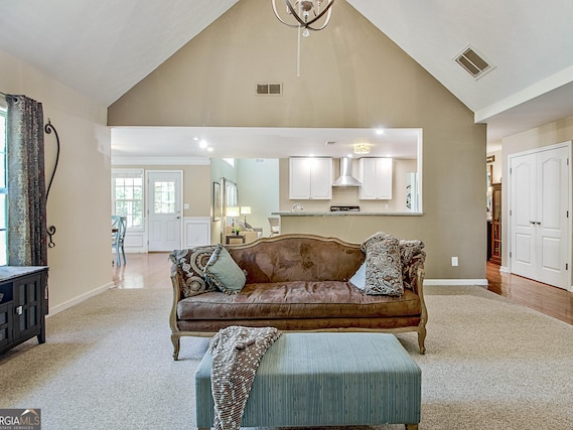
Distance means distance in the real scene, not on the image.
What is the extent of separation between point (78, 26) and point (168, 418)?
347cm

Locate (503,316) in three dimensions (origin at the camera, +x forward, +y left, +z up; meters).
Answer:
(3.44, -2.26, -1.06)

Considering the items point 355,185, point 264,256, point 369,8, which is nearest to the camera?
point 264,256

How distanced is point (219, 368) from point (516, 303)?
12.6 feet

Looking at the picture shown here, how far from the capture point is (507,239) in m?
5.76

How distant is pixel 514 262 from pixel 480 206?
62.5 inches

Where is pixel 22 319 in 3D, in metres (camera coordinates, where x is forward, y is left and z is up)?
(2.74, 2.07, -0.82)

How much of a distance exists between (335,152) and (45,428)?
21.1 feet

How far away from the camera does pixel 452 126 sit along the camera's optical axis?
4.83 meters

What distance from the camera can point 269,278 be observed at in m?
3.23

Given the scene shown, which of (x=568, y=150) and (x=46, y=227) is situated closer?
(x=46, y=227)

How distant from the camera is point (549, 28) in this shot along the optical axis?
2955 mm

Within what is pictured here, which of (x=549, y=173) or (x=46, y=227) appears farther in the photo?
(x=549, y=173)

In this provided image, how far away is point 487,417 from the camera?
1.80 metres

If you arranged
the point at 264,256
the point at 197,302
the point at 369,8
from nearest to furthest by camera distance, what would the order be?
the point at 197,302
the point at 264,256
the point at 369,8

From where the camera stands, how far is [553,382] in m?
2.14

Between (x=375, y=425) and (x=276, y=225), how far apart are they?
8.85 m

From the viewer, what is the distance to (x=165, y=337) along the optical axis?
9.96ft

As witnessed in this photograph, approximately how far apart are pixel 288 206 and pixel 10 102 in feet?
18.5

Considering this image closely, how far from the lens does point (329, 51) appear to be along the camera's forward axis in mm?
4730

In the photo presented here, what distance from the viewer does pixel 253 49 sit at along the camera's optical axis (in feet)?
15.5

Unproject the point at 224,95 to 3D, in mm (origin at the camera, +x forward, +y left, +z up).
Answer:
(4795, 874, 1687)

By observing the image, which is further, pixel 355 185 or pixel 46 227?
pixel 355 185
